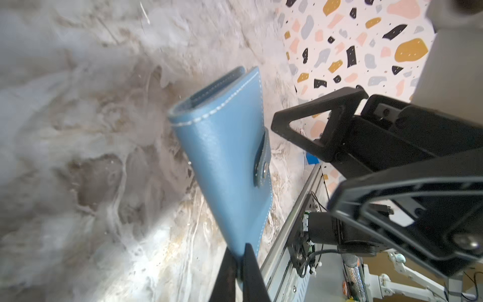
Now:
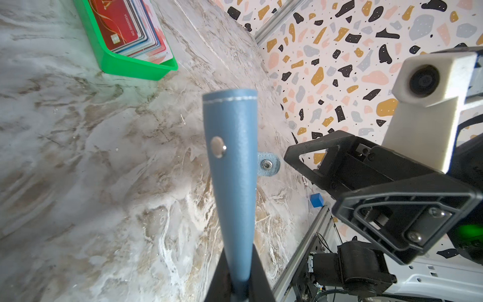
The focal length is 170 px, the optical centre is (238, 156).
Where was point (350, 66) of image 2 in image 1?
out of view
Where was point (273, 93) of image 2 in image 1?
[274, 22]
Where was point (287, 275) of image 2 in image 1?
[282, 237]
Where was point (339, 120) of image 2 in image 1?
[348, 65]
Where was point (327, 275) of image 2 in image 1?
[323, 234]
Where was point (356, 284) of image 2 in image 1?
[355, 245]
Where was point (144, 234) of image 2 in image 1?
[74, 201]
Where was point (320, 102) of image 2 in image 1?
[330, 39]
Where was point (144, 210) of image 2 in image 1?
[71, 161]
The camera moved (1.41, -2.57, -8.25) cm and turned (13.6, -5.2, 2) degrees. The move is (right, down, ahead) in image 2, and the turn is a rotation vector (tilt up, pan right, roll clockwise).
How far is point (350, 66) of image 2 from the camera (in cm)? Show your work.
Same point in image 1: out of view, so can't triangulate
Depth ≈ 59.8 cm
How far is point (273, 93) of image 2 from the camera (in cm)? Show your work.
Same point in image 1: (274, 22)
Lens distortion: small, but non-square pixels can throw off triangulation
Depth ≈ 65.2 cm
